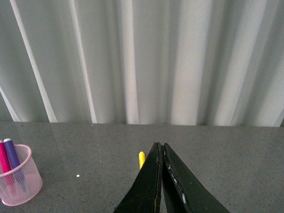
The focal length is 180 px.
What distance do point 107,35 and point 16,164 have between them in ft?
1.344

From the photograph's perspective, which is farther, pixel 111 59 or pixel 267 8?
pixel 111 59

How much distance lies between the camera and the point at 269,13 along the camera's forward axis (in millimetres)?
458

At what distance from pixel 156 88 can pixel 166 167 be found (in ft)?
1.742

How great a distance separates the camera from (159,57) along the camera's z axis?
549 millimetres

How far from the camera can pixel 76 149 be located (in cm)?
53.0

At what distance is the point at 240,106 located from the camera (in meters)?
0.600

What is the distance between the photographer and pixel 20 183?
347 millimetres

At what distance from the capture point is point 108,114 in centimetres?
66.6

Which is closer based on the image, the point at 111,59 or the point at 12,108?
the point at 111,59

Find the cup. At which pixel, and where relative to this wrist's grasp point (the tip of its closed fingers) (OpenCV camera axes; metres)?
[20,187], offset (-0.253, 0.136, 0.253)

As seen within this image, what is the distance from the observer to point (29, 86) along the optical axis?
2.093 feet

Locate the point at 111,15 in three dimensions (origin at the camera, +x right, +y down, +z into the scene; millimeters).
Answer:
(-89, -272, 511)

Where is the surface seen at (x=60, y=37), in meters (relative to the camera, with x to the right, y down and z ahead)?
(-0.255, -0.222, 0.544)

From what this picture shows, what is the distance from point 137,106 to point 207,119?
10.74 inches

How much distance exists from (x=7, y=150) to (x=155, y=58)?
1.446 feet

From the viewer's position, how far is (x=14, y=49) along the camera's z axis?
1.850 ft
